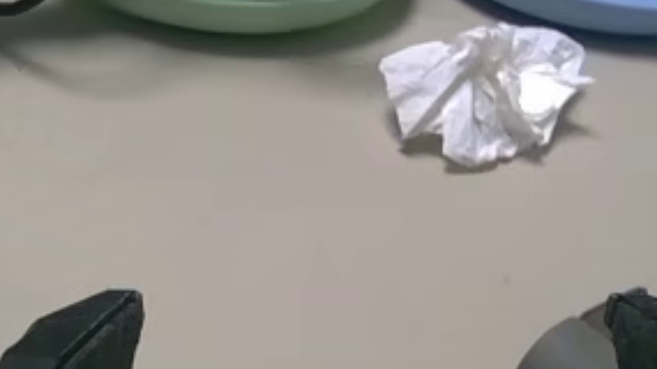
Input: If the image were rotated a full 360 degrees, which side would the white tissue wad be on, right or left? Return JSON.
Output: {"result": "right"}
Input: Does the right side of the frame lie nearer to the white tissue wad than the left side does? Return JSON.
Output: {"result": "yes"}
